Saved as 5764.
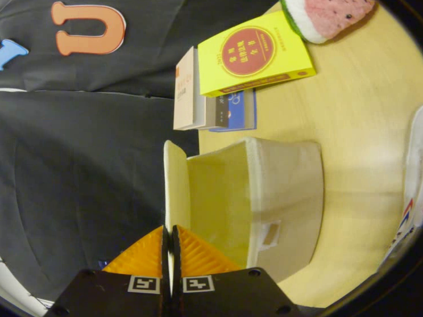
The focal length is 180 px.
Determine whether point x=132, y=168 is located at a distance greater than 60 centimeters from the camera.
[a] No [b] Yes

[b] Yes

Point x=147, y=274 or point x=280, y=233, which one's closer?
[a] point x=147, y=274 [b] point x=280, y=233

[a] point x=147, y=274

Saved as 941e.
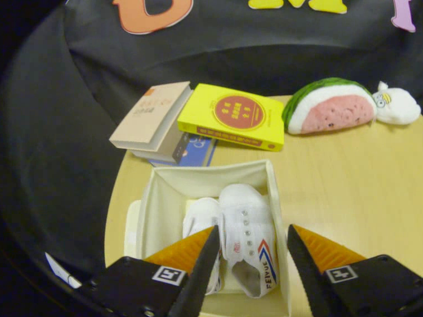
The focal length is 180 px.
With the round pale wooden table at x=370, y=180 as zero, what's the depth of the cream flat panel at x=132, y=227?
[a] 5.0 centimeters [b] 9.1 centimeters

[b] 9.1 centimeters

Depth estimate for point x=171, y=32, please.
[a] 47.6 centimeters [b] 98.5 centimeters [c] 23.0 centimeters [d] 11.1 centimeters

[a] 47.6 centimeters

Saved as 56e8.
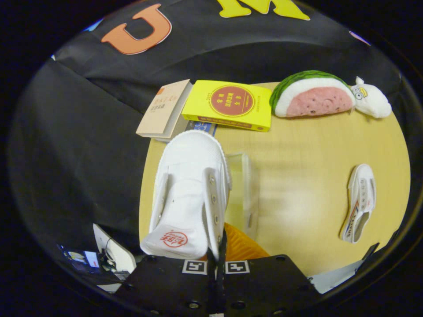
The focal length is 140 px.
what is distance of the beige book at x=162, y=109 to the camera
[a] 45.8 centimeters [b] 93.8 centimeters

[a] 45.8 centimeters

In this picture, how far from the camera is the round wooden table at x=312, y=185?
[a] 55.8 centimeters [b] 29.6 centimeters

[b] 29.6 centimeters

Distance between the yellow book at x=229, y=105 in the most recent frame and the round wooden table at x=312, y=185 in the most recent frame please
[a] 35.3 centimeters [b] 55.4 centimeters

[a] 35.3 centimeters

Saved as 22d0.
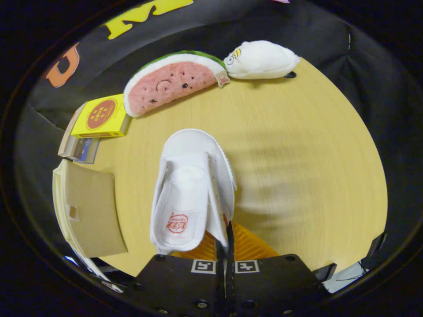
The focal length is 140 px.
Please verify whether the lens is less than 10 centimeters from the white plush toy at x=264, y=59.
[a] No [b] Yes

[a] No

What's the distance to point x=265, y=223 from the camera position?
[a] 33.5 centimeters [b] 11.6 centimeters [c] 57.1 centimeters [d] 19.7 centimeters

[d] 19.7 centimeters

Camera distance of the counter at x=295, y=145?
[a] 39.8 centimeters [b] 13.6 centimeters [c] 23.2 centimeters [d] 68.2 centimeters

[c] 23.2 centimeters

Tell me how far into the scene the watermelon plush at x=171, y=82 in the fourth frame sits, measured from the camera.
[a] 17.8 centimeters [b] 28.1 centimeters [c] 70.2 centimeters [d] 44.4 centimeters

[b] 28.1 centimeters

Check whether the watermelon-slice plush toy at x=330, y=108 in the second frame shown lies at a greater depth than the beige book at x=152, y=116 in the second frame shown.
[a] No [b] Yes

[a] No

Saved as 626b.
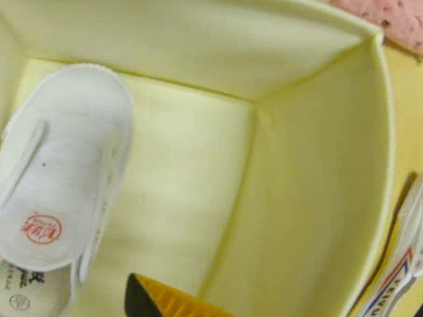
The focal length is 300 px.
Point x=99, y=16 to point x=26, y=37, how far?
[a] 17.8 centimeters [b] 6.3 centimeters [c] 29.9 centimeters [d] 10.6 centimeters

[b] 6.3 centimeters

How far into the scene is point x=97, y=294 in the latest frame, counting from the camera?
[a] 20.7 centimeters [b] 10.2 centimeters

[a] 20.7 centimeters

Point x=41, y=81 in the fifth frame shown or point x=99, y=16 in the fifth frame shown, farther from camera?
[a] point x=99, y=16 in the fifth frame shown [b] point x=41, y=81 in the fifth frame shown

[b] point x=41, y=81 in the fifth frame shown

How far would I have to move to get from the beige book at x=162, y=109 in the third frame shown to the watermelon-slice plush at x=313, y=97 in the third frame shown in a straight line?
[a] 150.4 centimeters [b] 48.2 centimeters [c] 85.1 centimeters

[b] 48.2 centimeters

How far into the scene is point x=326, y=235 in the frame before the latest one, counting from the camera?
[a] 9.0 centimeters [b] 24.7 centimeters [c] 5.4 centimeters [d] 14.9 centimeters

[d] 14.9 centimeters

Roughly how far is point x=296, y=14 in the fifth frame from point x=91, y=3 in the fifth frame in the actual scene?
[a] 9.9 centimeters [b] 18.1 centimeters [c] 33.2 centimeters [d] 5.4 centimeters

[a] 9.9 centimeters

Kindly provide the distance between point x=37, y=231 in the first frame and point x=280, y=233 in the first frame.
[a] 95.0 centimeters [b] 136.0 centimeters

[b] 136.0 centimeters

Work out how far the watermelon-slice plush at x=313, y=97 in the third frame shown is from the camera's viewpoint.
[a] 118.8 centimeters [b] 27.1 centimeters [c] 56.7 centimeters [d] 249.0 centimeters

[b] 27.1 centimeters

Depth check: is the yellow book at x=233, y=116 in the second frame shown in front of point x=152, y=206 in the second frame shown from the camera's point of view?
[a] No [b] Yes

[a] No

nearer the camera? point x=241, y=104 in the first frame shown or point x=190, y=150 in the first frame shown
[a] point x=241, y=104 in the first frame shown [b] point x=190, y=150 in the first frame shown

[a] point x=241, y=104 in the first frame shown

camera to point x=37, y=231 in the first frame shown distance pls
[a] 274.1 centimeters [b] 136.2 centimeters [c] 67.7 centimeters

[c] 67.7 centimeters

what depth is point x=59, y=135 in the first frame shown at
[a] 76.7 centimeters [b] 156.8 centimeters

[a] 76.7 centimeters

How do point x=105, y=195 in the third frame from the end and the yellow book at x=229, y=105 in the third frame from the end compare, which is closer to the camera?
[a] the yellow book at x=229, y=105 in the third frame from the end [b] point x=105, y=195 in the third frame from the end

[a] the yellow book at x=229, y=105 in the third frame from the end

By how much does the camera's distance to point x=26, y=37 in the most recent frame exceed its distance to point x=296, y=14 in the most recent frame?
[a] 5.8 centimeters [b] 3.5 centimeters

[b] 3.5 centimeters

